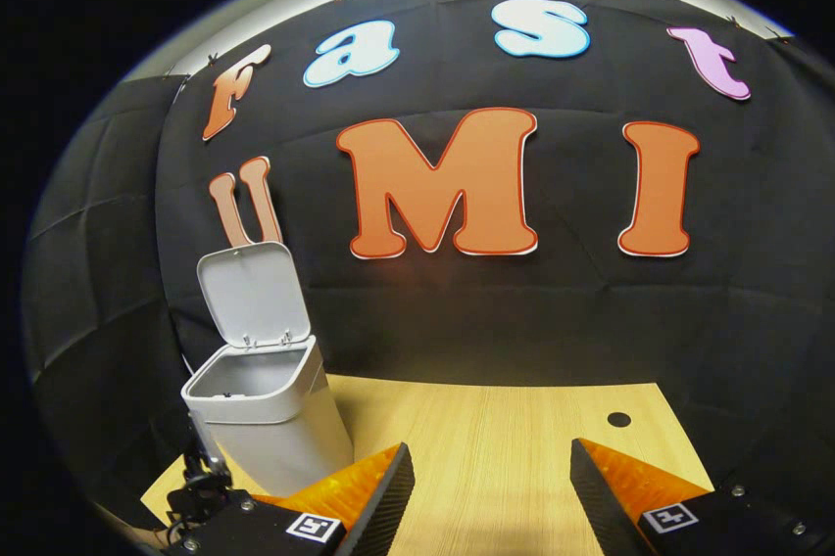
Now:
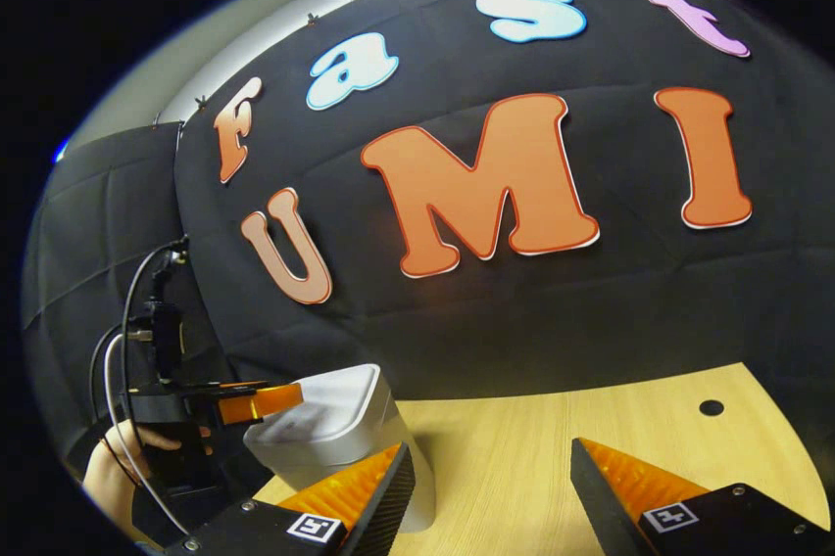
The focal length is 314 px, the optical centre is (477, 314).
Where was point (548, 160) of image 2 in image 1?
[505, 171]
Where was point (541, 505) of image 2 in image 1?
[450, 490]
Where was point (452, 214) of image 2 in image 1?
[406, 206]
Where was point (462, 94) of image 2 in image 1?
[445, 96]
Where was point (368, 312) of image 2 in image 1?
[311, 284]
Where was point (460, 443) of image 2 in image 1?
[381, 421]
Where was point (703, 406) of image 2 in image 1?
[611, 417]
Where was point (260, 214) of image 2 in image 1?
[230, 176]
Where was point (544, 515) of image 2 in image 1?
[447, 495]
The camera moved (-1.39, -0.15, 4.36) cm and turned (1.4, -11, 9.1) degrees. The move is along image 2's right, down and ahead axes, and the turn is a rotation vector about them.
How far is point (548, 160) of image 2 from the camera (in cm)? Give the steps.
In image 1: (505, 171)
Lens distortion: too large to triangulate
Estimated depth ~ 42.2 cm
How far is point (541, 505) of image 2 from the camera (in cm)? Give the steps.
In image 1: (450, 490)
Lens distortion: too large to triangulate
Estimated depth ~ 38.9 cm
